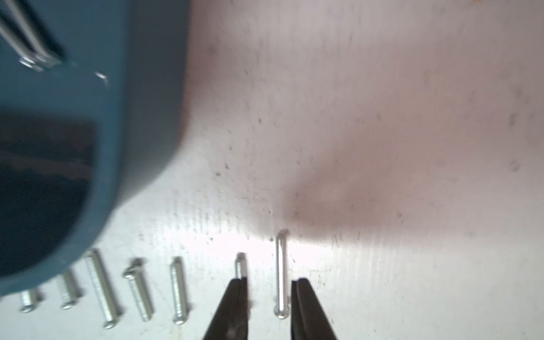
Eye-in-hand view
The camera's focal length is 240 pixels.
I'd like to know which is nearer the camera: pixel (387, 293) or pixel (85, 32).
pixel (85, 32)

What depth does the camera see pixel (521, 242) at?
12.6 centimetres

Determine the distance from pixel (206, 274) to pixel (1, 224).
9.0 centimetres

Judging by depth only, is pixel (206, 274) nearer to the viewer than pixel (334, 94)?
no

